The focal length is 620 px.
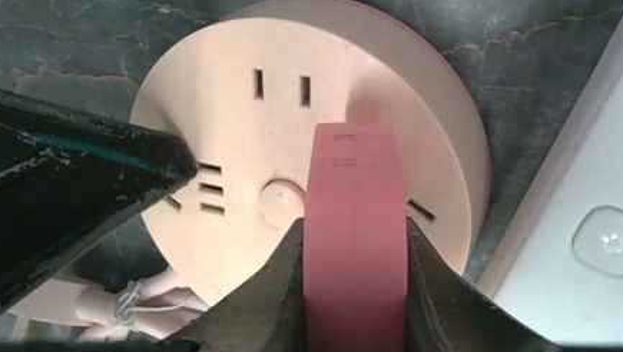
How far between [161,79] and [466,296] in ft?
0.35

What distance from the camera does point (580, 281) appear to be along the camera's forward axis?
5.53 inches

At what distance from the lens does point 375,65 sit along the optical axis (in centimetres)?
14.0

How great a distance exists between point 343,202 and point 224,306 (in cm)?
2.5

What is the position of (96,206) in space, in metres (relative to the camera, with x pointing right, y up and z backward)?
(-0.051, -0.007, -0.154)

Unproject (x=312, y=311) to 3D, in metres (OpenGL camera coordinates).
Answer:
(0.000, -0.022, -0.101)

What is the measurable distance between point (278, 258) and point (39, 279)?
0.06 meters

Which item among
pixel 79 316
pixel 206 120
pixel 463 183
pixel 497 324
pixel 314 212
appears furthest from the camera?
pixel 79 316

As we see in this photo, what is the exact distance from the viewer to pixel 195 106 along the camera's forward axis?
165mm

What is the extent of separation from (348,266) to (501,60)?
8.4cm

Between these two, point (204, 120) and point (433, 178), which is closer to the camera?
point (433, 178)

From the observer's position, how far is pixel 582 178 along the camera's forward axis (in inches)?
5.11

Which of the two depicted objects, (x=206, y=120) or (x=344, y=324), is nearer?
(x=344, y=324)

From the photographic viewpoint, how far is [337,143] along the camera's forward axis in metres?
0.12

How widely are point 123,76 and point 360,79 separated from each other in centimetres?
9.9

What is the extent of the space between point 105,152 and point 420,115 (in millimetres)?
77

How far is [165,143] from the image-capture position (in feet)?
0.54

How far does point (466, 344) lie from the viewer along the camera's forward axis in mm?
74

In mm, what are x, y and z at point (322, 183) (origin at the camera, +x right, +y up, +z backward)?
(2, -1, -107)

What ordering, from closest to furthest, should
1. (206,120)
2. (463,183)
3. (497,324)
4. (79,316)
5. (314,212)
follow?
1. (497,324)
2. (314,212)
3. (463,183)
4. (206,120)
5. (79,316)

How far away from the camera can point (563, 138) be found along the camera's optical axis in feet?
0.46

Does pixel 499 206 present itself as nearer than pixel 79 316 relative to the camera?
Yes

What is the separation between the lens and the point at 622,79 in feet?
0.39
